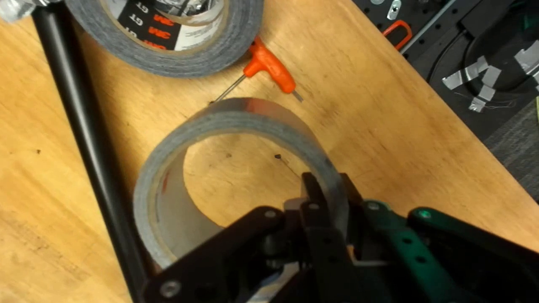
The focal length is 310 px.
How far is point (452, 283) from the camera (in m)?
0.08
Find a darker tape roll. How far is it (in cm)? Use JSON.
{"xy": [168, 62], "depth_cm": 24.0}
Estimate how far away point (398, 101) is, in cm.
27.9
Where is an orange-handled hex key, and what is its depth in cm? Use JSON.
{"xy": [271, 69], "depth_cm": 26.9}
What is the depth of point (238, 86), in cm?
28.6
